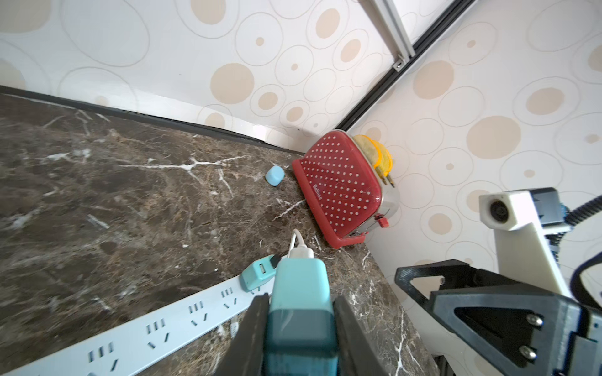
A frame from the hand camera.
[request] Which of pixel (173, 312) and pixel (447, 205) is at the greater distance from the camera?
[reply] pixel (447, 205)
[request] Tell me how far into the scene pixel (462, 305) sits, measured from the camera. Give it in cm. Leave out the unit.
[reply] 15.5
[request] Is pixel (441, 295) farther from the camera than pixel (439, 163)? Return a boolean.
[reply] False
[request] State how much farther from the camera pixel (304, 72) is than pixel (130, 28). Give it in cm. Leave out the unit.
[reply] 22.4
